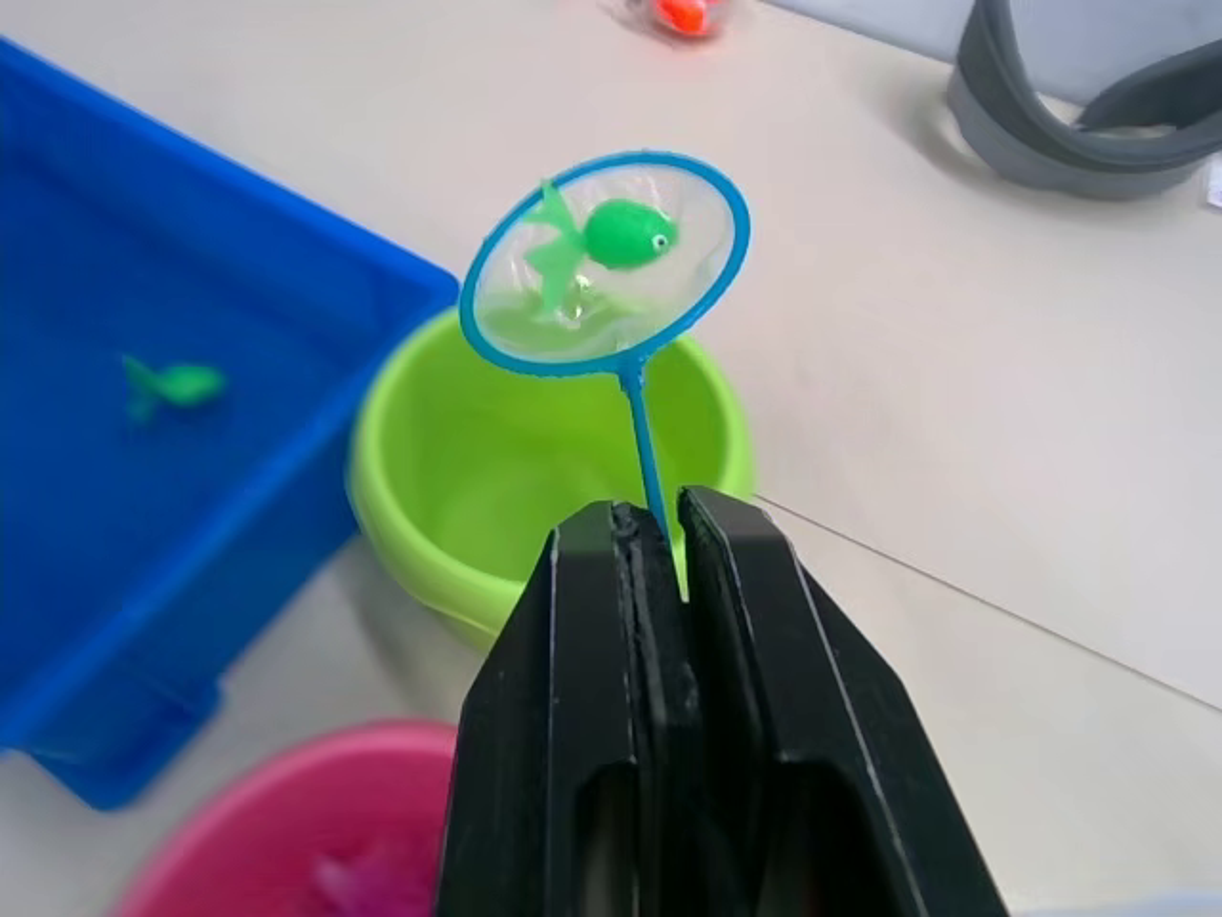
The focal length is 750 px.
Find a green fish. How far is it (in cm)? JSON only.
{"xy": [625, 234], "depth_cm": 18.5}
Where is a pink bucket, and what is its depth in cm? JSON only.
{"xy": [281, 803], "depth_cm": 18.4}
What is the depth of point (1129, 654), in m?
0.300
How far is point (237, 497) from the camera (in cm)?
21.6
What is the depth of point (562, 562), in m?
0.071
